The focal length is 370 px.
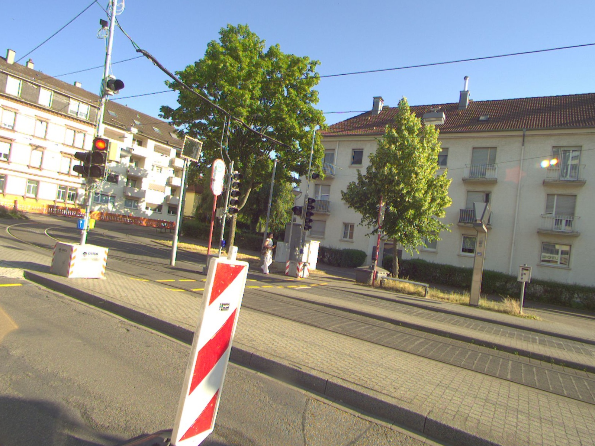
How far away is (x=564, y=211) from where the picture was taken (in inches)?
851

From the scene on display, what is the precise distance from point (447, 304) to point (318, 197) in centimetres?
1928

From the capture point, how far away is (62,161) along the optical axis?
45.0 m

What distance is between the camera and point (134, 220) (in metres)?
45.8

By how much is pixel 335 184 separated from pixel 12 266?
79.7 ft

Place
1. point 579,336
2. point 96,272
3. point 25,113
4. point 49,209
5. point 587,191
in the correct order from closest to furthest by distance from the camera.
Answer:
1. point 96,272
2. point 579,336
3. point 587,191
4. point 49,209
5. point 25,113

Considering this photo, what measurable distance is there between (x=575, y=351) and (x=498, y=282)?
12.0m

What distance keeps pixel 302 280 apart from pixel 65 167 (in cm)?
4243

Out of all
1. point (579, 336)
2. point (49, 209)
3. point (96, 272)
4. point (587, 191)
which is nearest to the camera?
point (96, 272)

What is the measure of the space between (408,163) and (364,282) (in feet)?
17.2

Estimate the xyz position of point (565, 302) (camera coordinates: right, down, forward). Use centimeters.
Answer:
(1350, 385, 1785)

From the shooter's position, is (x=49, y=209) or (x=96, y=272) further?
(x=49, y=209)

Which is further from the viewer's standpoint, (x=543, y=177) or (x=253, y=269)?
(x=543, y=177)

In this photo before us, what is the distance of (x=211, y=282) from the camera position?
1063 centimetres

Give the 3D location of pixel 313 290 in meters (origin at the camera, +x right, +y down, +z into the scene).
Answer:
(0.56, 2.18, 12.21)

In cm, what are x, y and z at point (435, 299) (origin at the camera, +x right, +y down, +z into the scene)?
(532, 281, 1383)

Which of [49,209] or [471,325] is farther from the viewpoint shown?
[49,209]

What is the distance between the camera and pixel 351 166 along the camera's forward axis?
96.6 feet

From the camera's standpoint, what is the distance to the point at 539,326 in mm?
10189

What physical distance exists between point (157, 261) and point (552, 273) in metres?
22.0

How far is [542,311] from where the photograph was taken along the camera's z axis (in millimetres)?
15791

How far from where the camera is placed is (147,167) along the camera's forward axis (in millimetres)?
53374

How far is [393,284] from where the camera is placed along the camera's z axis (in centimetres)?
1485
